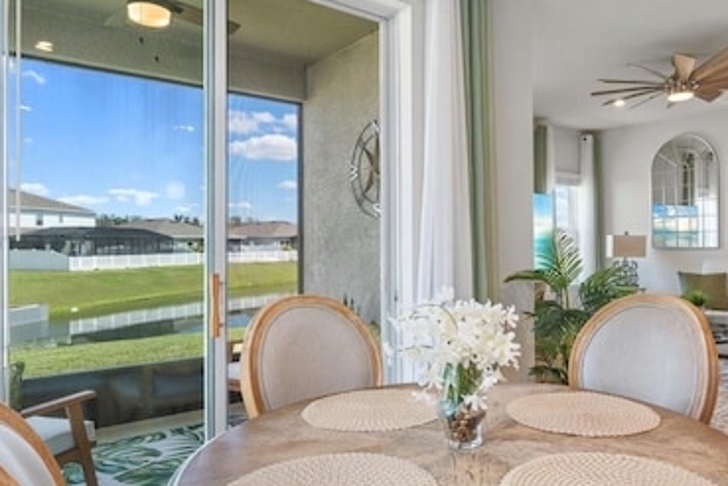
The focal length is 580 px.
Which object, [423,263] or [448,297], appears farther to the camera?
[423,263]

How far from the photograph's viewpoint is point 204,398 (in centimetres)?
240

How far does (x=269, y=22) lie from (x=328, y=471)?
218 centimetres

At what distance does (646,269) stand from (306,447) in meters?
6.64

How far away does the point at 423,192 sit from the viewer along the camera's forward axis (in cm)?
275

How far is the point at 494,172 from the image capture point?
2.98 m

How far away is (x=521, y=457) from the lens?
1090 millimetres

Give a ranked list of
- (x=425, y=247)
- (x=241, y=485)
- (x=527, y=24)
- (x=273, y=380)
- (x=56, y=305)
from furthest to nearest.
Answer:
(x=527, y=24) > (x=425, y=247) > (x=56, y=305) > (x=273, y=380) > (x=241, y=485)

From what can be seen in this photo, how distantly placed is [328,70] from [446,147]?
2.37ft

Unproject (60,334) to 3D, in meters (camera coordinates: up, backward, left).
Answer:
(-0.33, -2.24, 1.05)

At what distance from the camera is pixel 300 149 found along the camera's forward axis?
2.78m

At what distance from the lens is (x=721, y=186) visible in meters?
5.99

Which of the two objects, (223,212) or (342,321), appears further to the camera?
(223,212)

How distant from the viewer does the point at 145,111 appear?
2.35 metres

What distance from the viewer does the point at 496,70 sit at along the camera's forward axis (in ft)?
10.1

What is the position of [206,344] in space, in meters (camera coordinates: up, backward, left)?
(-0.40, -2.40, 0.60)

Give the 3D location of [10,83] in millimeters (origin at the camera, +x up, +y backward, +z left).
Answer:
(474, -1919, 1035)

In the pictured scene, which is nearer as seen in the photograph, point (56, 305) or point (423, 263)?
point (56, 305)

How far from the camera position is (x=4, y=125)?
74.9 inches

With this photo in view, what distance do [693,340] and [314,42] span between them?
2150mm

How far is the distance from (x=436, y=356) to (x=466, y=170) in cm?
177

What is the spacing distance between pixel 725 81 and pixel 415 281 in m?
3.03

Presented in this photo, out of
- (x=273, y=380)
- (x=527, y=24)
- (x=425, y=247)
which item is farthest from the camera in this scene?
(x=527, y=24)
